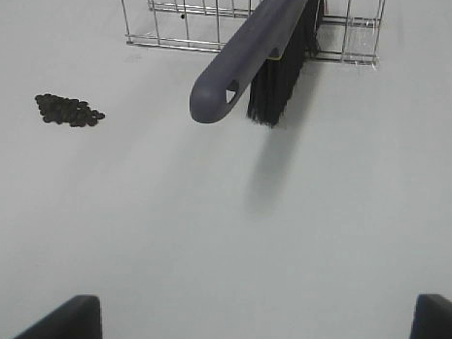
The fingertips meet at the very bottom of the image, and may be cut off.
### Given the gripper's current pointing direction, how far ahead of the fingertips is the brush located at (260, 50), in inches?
12.4 in

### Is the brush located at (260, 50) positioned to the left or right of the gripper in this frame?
right

